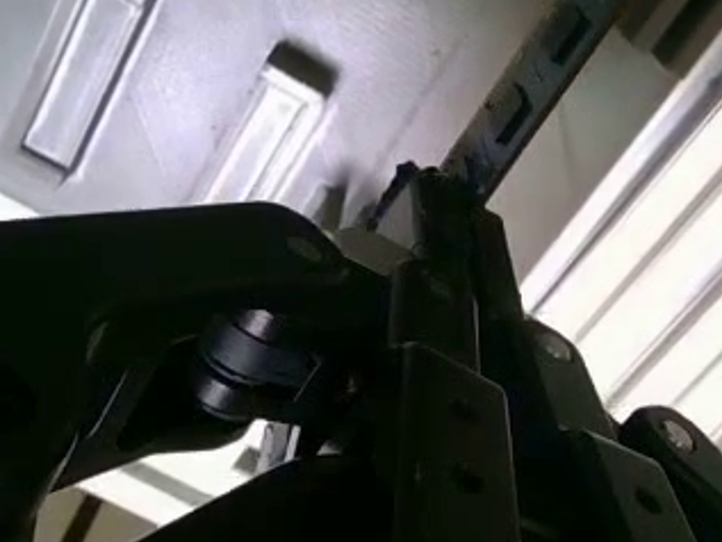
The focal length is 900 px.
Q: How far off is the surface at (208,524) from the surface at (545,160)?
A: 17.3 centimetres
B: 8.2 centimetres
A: A
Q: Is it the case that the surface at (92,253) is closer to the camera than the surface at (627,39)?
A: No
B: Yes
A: B
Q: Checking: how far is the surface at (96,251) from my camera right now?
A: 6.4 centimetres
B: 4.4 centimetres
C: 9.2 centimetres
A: C
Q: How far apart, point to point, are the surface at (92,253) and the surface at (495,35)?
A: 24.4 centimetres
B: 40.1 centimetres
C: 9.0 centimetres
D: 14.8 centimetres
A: D
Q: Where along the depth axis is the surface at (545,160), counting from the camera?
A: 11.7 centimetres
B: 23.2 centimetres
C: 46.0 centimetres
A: B
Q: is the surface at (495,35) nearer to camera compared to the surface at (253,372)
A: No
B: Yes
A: A
